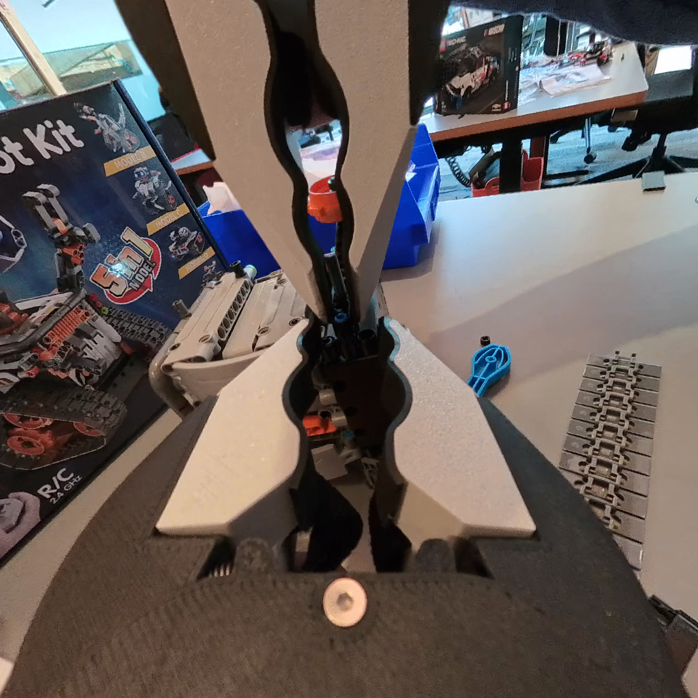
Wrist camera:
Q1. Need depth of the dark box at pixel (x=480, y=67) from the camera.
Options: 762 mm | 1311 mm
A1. 1311 mm

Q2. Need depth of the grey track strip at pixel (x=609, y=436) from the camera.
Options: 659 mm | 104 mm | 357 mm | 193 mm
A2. 193 mm

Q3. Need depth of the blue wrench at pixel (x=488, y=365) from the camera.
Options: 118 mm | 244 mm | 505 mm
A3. 244 mm

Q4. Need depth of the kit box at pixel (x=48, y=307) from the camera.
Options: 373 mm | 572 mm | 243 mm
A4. 243 mm

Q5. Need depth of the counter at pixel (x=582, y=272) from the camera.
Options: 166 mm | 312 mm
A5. 312 mm

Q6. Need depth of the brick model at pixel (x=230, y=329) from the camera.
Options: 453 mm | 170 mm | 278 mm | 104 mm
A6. 170 mm

